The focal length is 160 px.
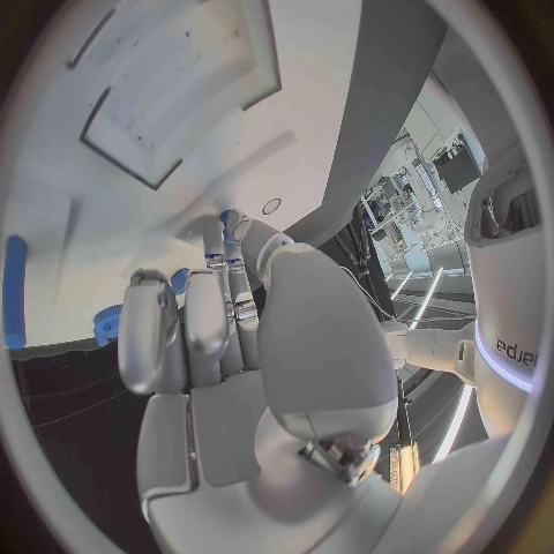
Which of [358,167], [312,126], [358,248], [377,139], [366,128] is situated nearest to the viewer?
[312,126]

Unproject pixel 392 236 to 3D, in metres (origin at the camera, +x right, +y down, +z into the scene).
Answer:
(2.518, -0.667, 2.604)

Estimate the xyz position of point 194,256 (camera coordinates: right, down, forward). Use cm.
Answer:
(-8.1, -1.6, 15.2)

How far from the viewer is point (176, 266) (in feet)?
0.473

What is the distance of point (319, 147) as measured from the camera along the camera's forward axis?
0.384ft

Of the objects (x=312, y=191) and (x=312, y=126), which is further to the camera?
(x=312, y=191)

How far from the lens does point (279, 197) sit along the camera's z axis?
15.6cm

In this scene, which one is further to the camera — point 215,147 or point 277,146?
point 277,146

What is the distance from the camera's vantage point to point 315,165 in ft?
0.458

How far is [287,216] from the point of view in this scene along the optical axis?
0.209 meters

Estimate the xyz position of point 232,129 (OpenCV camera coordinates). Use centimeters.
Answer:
(-2.1, -6.3, 6.8)

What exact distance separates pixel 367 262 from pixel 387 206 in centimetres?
286.2

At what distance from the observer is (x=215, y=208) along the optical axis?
0.114 meters

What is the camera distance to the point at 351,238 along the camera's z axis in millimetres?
670

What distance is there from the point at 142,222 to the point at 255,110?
0.292 ft

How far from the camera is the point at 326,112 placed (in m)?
0.085

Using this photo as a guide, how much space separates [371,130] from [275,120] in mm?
134

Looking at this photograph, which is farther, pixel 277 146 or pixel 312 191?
pixel 312 191

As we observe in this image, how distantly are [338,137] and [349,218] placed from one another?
1.498ft

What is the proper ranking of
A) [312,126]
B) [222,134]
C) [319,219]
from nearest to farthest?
1. [222,134]
2. [312,126]
3. [319,219]

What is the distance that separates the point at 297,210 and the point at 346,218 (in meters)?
0.366

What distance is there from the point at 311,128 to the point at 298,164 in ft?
0.106

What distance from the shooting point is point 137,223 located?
0.078 metres
